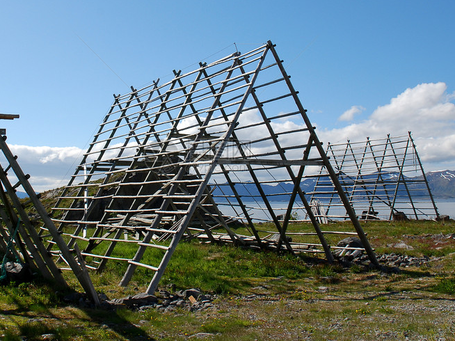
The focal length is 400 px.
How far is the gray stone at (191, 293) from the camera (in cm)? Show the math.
Opposite edges: (181, 292), (200, 294)
True span: about 34.9 cm
Apparent span = sqrt((200 - 181)^2 + (294 - 292)^2) = 19 px
Depth = focal length * true span / apparent span = 400 * 34.9 / 19 = 734.7 cm
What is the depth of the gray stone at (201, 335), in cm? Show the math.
Opposite edges: (189, 336), (214, 334)
True span: about 32.7 cm
Apparent span = sqrt((214 - 189)^2 + (336 - 334)^2) = 25 px
Depth = focal length * true span / apparent span = 400 * 32.7 / 25 = 523.2 cm
